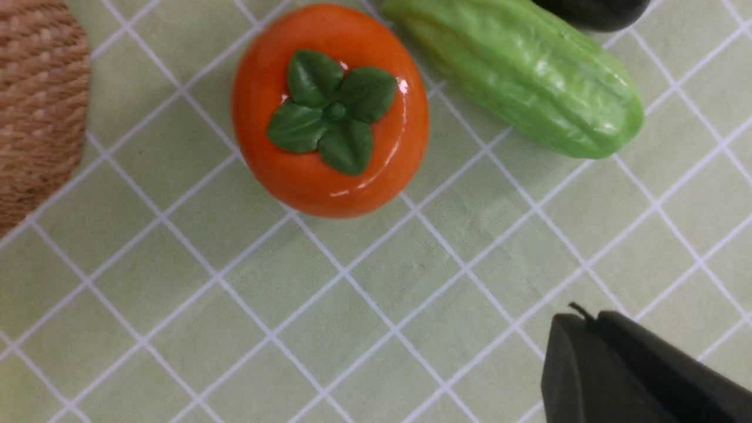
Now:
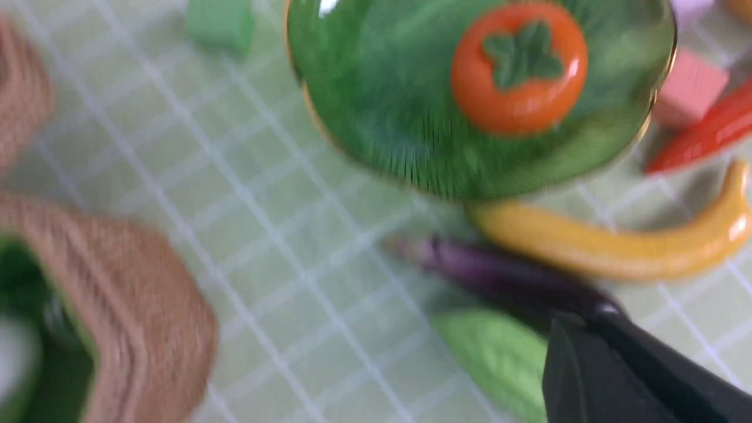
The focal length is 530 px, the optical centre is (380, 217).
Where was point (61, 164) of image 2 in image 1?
out of view
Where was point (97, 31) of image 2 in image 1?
out of view
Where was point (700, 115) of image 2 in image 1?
out of view
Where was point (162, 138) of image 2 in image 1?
out of view
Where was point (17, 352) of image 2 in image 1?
out of view
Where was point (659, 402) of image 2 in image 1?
on the gripper
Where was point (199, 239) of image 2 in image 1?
out of view
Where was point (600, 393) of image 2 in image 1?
on the gripper
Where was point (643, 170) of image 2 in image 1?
out of view
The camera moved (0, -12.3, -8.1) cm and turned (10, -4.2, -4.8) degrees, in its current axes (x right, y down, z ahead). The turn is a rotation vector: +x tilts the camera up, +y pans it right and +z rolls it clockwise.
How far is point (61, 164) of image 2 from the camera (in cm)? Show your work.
Same point in image 1: out of view, so can't triangulate
Depth by eye ~ 38.2 cm
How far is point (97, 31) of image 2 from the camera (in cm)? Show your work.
Same point in image 1: out of view, so can't triangulate
Depth by eye ~ 40.2 cm
